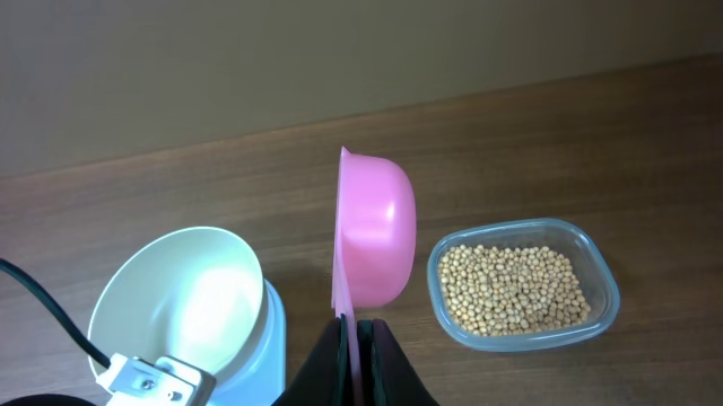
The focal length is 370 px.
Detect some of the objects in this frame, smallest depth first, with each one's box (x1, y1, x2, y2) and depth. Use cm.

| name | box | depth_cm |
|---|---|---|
| clear plastic container | [427, 219, 620, 352] | 33.5 |
| white bowl | [88, 227, 264, 385] | 40.7 |

